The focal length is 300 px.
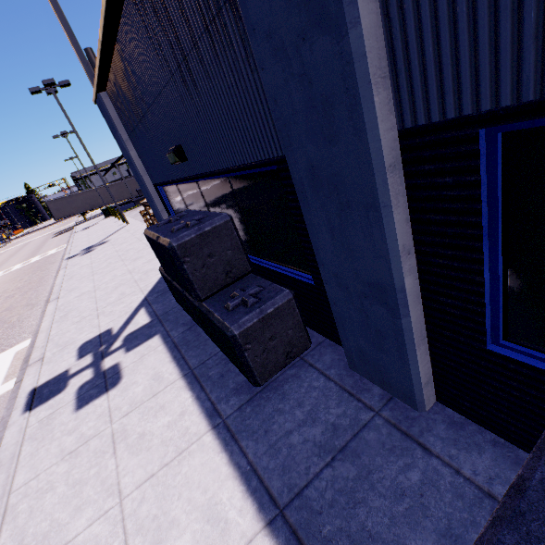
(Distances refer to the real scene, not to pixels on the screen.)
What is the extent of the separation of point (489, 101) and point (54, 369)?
25.6 feet

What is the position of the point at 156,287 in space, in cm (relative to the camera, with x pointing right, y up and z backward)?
(-328, -42, -840)

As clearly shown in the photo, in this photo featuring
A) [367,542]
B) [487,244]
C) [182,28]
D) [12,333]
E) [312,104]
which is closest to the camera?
[487,244]

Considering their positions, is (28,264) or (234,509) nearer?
(234,509)

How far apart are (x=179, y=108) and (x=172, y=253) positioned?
224 cm

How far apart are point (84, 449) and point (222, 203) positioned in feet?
13.4

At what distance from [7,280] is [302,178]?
2543 centimetres

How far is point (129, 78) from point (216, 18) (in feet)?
12.4

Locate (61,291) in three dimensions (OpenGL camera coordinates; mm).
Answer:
(-8226, -757, -11530)

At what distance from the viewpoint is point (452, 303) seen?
2186 mm

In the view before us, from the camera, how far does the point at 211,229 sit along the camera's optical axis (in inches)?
159

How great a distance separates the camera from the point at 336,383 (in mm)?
3482

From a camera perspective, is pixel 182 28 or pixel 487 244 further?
pixel 182 28

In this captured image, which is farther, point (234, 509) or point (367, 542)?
point (234, 509)

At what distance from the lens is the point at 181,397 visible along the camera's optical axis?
4.14m

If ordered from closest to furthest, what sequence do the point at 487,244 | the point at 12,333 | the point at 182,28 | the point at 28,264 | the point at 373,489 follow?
the point at 487,244, the point at 373,489, the point at 182,28, the point at 12,333, the point at 28,264

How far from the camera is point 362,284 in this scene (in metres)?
2.58

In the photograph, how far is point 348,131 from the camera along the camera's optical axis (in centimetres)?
190

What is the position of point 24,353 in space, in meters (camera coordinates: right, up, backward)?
(-6.79, -2.20, -8.11)

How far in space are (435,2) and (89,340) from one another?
788cm

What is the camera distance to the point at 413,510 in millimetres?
2245

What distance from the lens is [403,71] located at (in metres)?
1.66

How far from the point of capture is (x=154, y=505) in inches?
115
